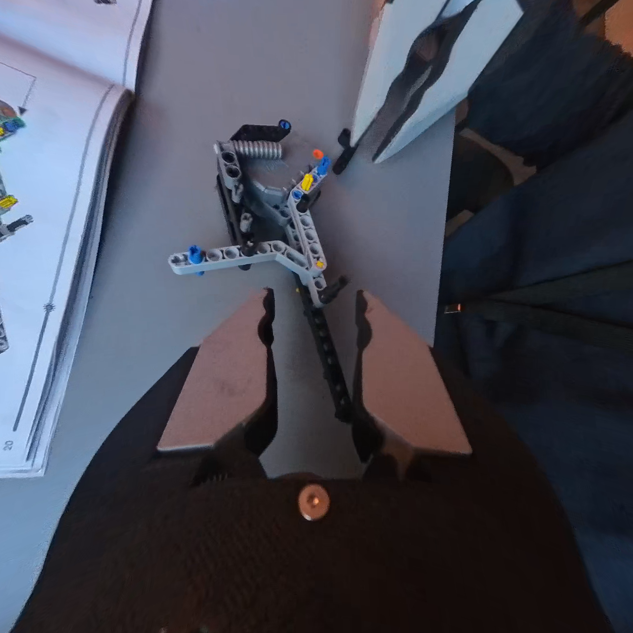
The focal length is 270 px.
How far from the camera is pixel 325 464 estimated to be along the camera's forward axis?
169 mm

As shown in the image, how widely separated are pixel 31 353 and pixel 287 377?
11.9 centimetres

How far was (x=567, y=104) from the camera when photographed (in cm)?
25.7

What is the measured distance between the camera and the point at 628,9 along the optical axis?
234.4 cm

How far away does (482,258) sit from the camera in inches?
9.81

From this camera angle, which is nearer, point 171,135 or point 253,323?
point 253,323

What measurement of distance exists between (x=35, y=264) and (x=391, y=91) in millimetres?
271

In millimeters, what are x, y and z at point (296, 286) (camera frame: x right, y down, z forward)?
(-13, -20, 173)

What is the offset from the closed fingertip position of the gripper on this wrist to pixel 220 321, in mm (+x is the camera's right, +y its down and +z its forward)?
(-55, 18, 0)

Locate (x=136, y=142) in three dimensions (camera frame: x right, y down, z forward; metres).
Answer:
(-0.098, -0.095, 0.145)

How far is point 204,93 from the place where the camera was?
0.531ft

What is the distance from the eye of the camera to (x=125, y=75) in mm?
142

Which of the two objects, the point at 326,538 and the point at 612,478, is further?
the point at 612,478

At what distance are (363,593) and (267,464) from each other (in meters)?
0.128

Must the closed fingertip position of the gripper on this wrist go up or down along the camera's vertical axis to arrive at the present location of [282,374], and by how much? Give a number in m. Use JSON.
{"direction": "down", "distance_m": 0.050}

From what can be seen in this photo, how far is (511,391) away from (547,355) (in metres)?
0.035

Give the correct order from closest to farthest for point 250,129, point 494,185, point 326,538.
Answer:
1. point 326,538
2. point 250,129
3. point 494,185

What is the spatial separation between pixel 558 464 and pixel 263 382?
0.688 feet

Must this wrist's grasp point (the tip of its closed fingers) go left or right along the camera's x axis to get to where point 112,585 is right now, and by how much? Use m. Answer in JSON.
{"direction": "left", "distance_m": 0.031}

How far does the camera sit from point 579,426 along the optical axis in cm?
17.0

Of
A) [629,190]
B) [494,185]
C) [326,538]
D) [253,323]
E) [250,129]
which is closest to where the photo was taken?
[326,538]

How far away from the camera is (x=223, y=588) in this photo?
0.132 feet

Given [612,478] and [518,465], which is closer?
[518,465]

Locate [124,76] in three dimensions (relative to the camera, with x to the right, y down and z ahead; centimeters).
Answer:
(-10.2, -12.8, 14.2)

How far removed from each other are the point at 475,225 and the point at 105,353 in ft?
1.044

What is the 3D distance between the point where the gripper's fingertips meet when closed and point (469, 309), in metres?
0.156

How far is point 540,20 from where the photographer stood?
0.148m
